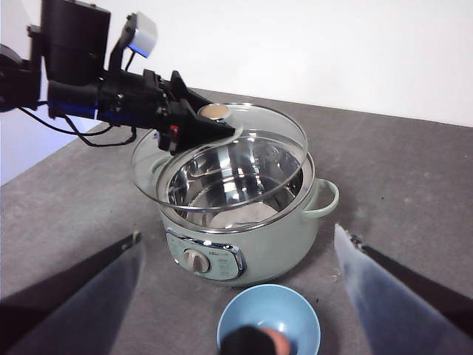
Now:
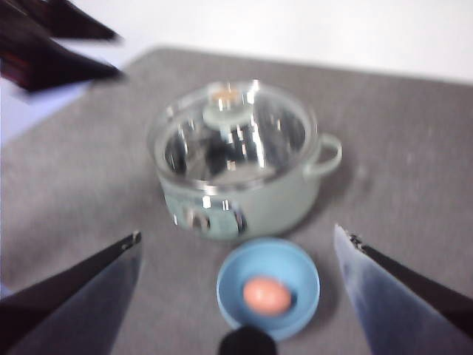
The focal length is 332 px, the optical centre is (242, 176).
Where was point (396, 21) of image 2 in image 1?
[391, 68]
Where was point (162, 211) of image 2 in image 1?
[163, 249]
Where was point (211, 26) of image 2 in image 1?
[215, 69]
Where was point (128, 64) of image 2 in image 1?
hidden
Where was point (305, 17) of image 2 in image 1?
[304, 63]
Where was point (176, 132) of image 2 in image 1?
[178, 171]
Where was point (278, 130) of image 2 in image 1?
[278, 171]
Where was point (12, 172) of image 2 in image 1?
[16, 207]
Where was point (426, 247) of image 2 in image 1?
hidden
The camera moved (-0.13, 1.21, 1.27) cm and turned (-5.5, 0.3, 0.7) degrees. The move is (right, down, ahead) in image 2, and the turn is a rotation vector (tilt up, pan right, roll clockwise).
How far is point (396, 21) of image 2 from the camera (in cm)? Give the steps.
In image 1: (391, 68)
Lens distortion: small
Corrected for the turn = (391, 68) rotated by (5.5, -0.3, -0.7) degrees = (393, 30)
Shift in y = 30 - 21 = 9 px, too small to triangulate
Depth: about 68.5 cm
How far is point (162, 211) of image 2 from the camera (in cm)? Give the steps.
In image 1: (163, 249)
Lens distortion: small
Corrected for the turn = (163, 249) rotated by (5.5, -0.3, -0.7) degrees = (163, 217)
Shift in y = 217 - 211 = 6 px, too small to triangulate
Depth: about 56.7 cm
